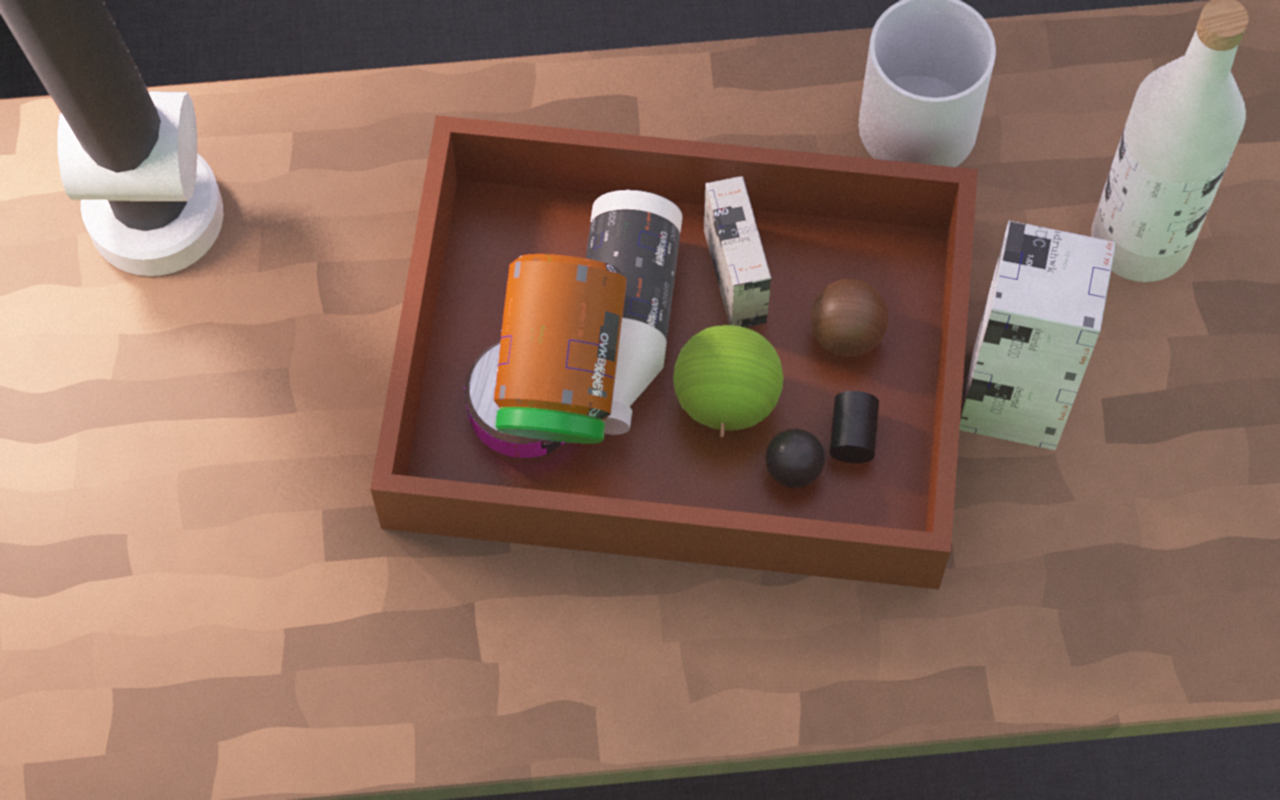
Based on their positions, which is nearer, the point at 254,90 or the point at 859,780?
the point at 254,90

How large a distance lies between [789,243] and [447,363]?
10.74 inches

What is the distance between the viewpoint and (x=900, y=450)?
1.806 m

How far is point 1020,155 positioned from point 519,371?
1.506 ft

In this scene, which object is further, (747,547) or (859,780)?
(859,780)

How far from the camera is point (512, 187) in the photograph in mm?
1897

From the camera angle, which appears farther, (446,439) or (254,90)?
(254,90)

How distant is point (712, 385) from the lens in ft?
5.745

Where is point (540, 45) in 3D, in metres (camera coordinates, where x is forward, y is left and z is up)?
(2.932, 0.117, 0.417)

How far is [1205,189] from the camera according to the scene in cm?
174.5

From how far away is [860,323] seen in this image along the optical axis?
1792 mm

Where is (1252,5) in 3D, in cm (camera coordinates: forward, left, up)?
(196.4, -48.2, 31.1)

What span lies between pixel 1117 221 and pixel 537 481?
46.1 centimetres

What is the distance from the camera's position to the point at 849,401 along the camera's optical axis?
178.8cm

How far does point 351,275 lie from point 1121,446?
1.913 ft

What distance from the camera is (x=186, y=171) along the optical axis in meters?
1.787

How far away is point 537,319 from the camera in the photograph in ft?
5.583
